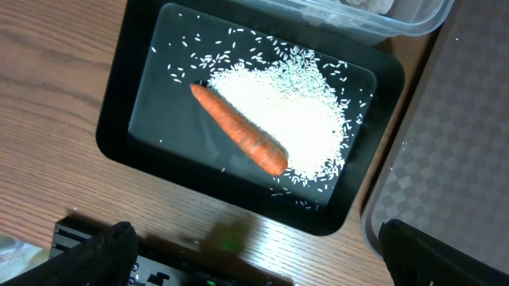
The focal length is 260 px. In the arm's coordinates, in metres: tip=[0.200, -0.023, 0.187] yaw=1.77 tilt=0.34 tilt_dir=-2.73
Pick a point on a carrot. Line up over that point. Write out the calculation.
Carrot: at (255, 144)
Spot straight below the gripper: (267, 155)
Error right in the image ~ -0.012 m
Error up in the image ~ 0.011 m
Image right, in the arm's axes = (cos(yaw), sin(yaw)) = (cos(1.77), sin(1.77)) = (-0.198, 0.980)
Image up, in the arm's axes = (-sin(yaw), cos(yaw)) = (-0.980, -0.198)
Move = error right * image right + error up * image up = -0.012 * (-0.198, 0.980) + 0.011 * (-0.980, -0.198) = (-0.008, -0.014) m
New position = tip + move = (0.200, -0.023) + (-0.008, -0.014) = (0.192, -0.037) m
Distance to move = sqrt((-0.008)**2 + (-0.014)**2) = 0.016 m
Lined up before moving (within 0.02 m)? 0.016 < 0.02, so yes
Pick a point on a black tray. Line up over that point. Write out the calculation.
Black tray: at (154, 140)
Spot straight below the gripper: (267, 155)
Error right in the image ~ -0.134 m
Error up in the image ~ 0.011 m
Image right, in the arm's axes = (cos(yaw), sin(yaw)) = (cos(1.77), sin(1.77)) = (-0.198, 0.980)
Image up, in the arm's axes = (-sin(yaw), cos(yaw)) = (-0.980, -0.198)
Move = error right * image right + error up * image up = -0.134 * (-0.198, 0.980) + 0.011 * (-0.980, -0.198) = (0.016, -0.133) m
New position = tip + move = (0.200, -0.023) + (0.016, -0.133) = (0.216, -0.156) m
Distance to move = sqrt(0.016**2 + (-0.133)**2) = 0.134 m
Lined up before moving (within 0.02 m)? 0.134 >= 0.02, so no
